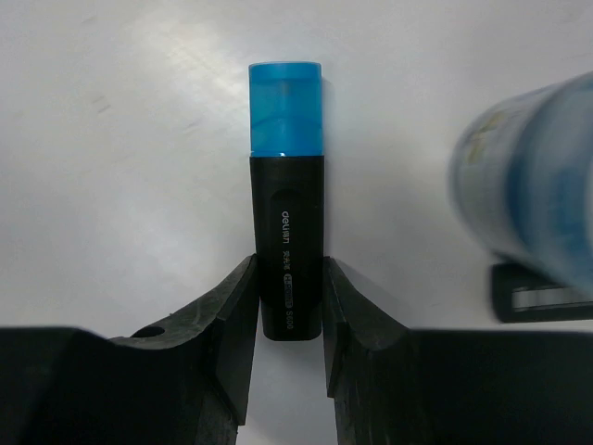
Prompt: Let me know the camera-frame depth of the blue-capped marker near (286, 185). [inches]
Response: 5.1

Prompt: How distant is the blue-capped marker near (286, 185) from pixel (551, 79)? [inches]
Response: 4.3

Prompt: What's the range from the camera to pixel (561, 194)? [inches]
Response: 3.4

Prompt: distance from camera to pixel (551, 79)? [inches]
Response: 5.4

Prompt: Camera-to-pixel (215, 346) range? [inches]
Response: 2.9

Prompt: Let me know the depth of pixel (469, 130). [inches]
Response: 5.6

